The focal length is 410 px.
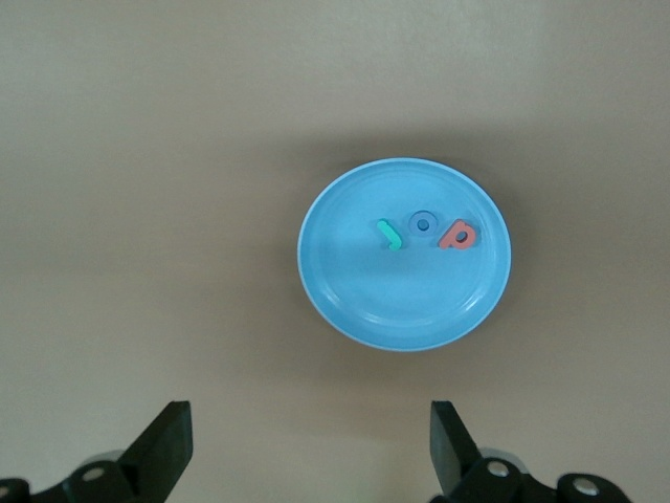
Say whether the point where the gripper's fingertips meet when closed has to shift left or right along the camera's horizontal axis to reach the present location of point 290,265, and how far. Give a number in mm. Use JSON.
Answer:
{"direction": "left", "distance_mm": 39}

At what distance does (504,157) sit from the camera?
350 millimetres

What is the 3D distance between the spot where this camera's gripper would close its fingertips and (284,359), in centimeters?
31.7

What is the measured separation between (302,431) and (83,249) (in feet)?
1.11

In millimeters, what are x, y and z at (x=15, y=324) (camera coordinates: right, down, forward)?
(-412, 87, 513)

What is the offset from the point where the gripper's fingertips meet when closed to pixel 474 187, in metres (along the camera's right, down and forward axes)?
(0.123, -0.119, 0.169)

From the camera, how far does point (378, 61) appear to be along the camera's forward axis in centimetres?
33.5

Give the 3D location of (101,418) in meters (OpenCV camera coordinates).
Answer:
(-0.330, 0.226, 0.559)

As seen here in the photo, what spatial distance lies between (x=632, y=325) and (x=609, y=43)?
0.845 feet

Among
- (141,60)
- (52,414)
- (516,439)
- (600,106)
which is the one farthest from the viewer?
(52,414)

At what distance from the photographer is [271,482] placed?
22.00 inches

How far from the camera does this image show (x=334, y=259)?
1.309 feet

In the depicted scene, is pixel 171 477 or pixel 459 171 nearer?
pixel 171 477

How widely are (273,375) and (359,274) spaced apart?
17.7 centimetres

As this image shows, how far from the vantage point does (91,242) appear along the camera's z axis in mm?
447

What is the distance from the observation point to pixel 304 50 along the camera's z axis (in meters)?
0.34

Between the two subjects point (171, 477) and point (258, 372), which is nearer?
point (171, 477)

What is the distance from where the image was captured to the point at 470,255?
37.9 centimetres

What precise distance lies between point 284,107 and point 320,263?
0.15 m

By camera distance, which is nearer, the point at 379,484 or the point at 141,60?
the point at 141,60

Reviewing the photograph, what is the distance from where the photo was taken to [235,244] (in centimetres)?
42.2

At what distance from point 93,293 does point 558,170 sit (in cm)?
51.0

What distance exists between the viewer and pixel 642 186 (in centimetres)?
34.2

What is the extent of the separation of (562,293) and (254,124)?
334 mm

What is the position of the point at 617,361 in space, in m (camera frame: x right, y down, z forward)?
(0.284, 0.107, 0.409)

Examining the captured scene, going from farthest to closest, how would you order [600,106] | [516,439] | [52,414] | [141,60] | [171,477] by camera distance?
1. [52,414]
2. [516,439]
3. [141,60]
4. [600,106]
5. [171,477]

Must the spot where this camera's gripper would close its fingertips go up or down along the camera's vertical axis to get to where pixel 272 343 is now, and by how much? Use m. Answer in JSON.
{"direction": "down", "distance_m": 0.037}
